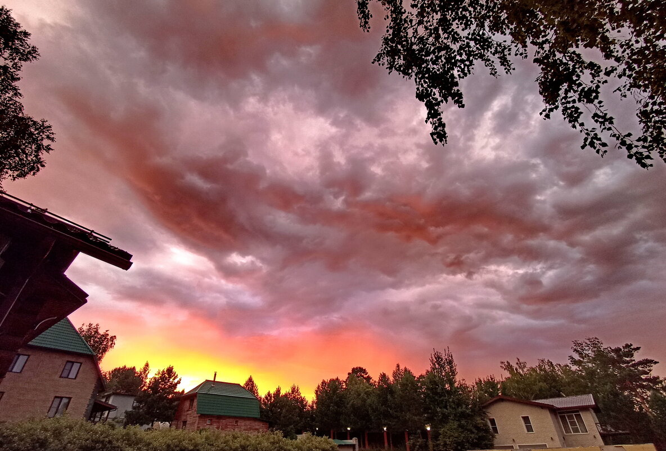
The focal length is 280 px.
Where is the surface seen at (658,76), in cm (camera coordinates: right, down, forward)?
(625, -286, 533)

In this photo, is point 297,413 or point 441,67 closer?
point 441,67

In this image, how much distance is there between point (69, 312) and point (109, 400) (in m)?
41.6

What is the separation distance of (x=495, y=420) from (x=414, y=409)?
9.85m

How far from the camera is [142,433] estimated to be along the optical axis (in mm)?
10281

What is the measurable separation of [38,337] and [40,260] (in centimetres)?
2669

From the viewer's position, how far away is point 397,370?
5750 cm

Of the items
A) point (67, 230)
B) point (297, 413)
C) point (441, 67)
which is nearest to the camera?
point (67, 230)

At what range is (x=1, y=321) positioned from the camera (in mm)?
4602

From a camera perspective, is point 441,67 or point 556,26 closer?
point 556,26

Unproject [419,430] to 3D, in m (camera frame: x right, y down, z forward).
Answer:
(10.67, 25.30, 34.34)

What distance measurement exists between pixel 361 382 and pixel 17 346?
55.8m

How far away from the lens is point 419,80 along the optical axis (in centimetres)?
783

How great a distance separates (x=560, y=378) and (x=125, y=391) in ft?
264

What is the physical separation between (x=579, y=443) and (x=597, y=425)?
3006mm

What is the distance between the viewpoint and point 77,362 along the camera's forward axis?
24.1 metres

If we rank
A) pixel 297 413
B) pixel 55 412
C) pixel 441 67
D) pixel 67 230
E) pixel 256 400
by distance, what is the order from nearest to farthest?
pixel 67 230
pixel 441 67
pixel 55 412
pixel 256 400
pixel 297 413

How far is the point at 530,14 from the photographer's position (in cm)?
638

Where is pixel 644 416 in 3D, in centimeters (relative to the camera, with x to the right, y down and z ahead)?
(4407, 2707, 3934)

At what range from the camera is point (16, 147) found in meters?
12.1

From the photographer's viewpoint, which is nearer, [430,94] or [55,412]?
[430,94]

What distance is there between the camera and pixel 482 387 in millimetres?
55219

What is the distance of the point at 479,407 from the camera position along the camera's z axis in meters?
31.1
